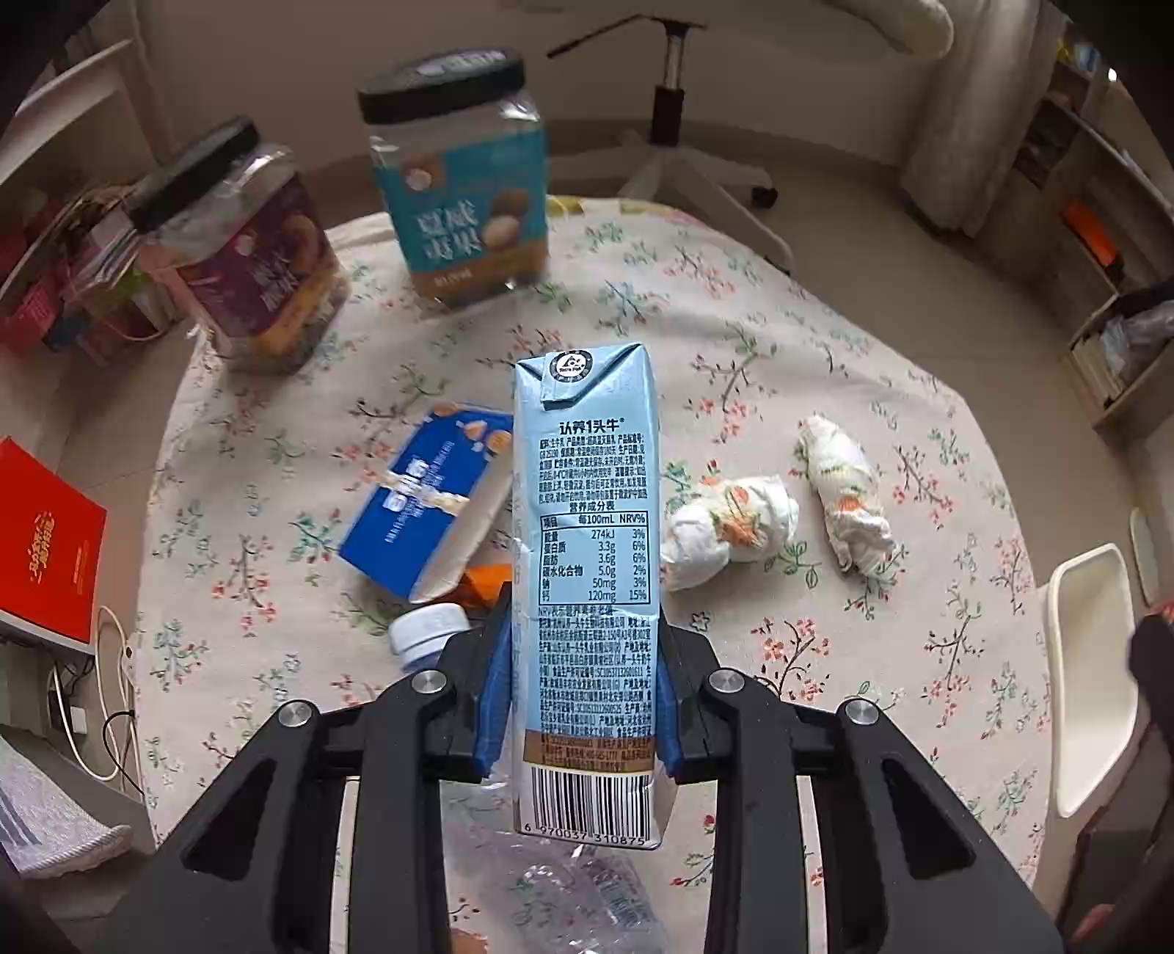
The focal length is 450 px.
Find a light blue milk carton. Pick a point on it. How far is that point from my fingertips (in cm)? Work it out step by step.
Where the fingertips would meet: pixel (577, 604), depth ≈ 13.1 cm
Light blue milk carton: pixel (585, 409), depth ≈ 10.2 cm
Ahead = object depth - fingertip depth = 10.2 - 13.1 = -2.9 cm
Right of the fingertips ≈ 0.2 cm
Down from the fingertips ≈ -5.2 cm
Straight-line distance = √(ahead² + right² + down²) = √((-2.9)² + 0.2² + (-5.2)²) = 6.0 cm
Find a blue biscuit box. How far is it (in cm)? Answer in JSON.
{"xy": [422, 525], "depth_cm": 18.2}
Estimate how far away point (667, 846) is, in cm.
15.0
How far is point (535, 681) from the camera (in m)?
0.091
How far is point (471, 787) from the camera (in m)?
0.162
